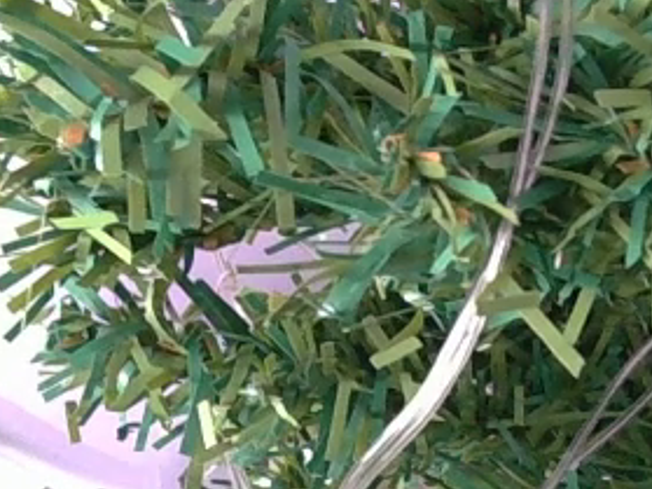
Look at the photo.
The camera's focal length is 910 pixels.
distance from camera to the point at (x=475, y=29) in cm? Answer in a sentence.
Seen from the camera, the point at (x=475, y=29) lies at a depth of 11.3 cm.
At what distance from the camera does the point at (x=620, y=15) appear in cm? Answer in a sentence.
Relative to the camera, the point at (x=620, y=15) sits at a depth of 10.1 cm.
Which is more close to camera, the point at (x=143, y=352) or the point at (x=218, y=22)? Answer in a sentence.
For the point at (x=143, y=352) versus the point at (x=218, y=22), closer to the camera is the point at (x=218, y=22).
How far from the camera would you say the point at (x=421, y=359) is in cm? Answer in a sentence.
The point at (x=421, y=359) appears at a camera distance of 11.6 cm.
Along the viewing direction, how far away is the point at (x=475, y=47) in cm? Answer in a sentence.
The point at (x=475, y=47) appears at a camera distance of 11.0 cm.
Checking: how far is the point at (x=309, y=155) from my camera right now in cm? Answer in a sentence.
From the lens, the point at (x=309, y=155) is about 10.3 cm away.
